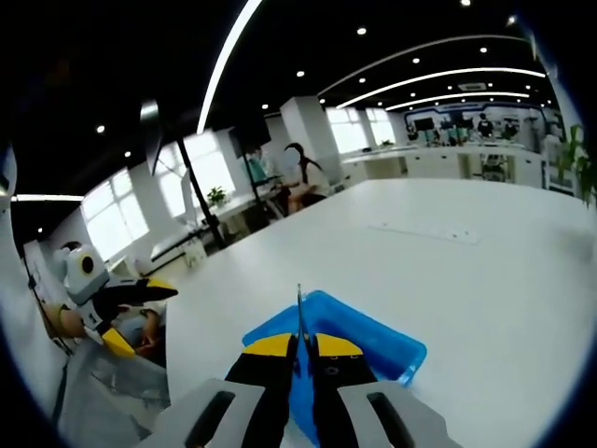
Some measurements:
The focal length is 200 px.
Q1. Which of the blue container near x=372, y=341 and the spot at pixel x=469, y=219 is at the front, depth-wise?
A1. blue container near x=372, y=341

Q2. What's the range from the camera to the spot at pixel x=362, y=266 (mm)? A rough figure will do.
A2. 363

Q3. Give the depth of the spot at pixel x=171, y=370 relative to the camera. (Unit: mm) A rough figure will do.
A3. 224

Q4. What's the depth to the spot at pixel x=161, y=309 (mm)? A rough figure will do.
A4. 709

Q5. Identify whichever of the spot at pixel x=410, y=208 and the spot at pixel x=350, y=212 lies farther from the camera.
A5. spot at pixel x=350, y=212

